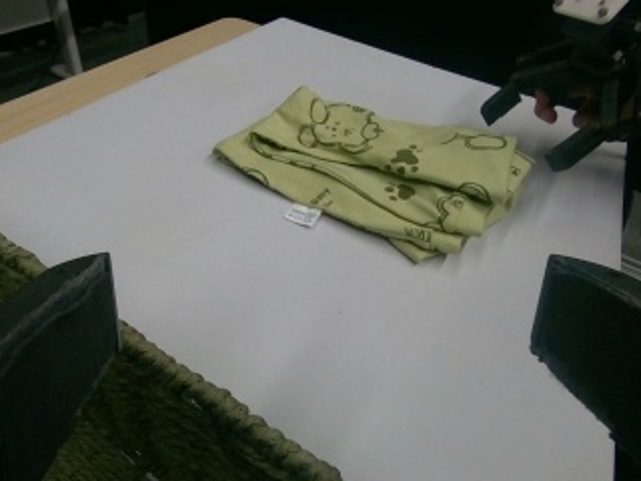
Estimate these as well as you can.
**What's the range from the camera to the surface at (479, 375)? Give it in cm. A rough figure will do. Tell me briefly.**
It's about 28 centimeters away.

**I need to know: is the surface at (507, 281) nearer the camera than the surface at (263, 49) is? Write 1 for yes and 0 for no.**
1

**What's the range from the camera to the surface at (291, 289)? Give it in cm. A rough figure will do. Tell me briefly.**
That's 30 centimeters.

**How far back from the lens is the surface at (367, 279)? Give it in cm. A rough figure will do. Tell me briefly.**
Somewhere near 32 centimeters.

